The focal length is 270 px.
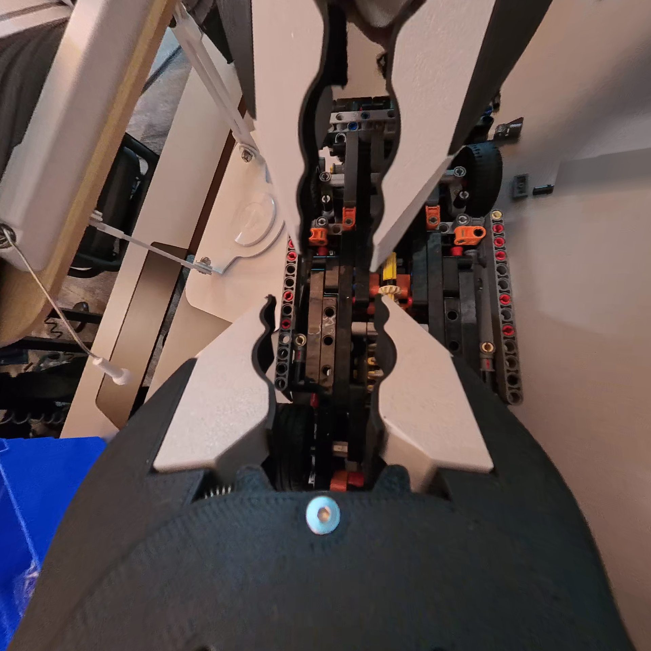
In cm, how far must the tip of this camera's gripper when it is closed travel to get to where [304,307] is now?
1.5

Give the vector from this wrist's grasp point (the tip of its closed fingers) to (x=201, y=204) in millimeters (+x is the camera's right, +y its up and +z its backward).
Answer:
(-165, 146, -213)

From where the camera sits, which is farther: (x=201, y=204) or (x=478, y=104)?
(x=201, y=204)

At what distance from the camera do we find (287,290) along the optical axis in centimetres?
15.5

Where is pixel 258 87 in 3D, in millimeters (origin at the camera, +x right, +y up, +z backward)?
(-25, 87, -100)

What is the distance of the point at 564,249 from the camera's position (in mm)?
172

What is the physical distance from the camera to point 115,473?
0.194 feet

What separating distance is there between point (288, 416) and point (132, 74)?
8.02 inches

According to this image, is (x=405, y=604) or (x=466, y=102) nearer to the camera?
(x=405, y=604)

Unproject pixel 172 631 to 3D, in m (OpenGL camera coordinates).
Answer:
(-0.021, -0.042, -0.037)

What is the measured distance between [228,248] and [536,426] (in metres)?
0.317

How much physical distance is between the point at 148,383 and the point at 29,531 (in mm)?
165

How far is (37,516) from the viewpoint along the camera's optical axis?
23.5cm

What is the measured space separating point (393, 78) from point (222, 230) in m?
0.280

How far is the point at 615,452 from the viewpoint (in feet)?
0.478

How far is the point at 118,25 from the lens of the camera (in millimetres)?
133

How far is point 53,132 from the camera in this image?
0.126 m

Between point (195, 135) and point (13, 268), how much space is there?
1.185 feet

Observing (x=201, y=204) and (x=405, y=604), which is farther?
(x=201, y=204)

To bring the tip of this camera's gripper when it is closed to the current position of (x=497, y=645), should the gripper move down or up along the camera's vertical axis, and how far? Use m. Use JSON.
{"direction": "down", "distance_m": 0.058}

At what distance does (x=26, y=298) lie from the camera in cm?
14.8

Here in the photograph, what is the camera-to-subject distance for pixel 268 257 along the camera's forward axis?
0.285 meters

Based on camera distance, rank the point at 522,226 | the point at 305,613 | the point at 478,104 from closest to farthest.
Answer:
the point at 305,613 < the point at 478,104 < the point at 522,226

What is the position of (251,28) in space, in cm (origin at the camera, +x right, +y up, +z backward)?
(-2.4, 9.8, -9.0)

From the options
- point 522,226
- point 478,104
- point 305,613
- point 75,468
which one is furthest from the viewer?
point 75,468

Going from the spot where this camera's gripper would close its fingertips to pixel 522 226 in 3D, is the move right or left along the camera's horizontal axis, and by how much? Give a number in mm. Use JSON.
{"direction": "right", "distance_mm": 133}

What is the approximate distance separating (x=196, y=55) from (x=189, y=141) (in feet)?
0.800
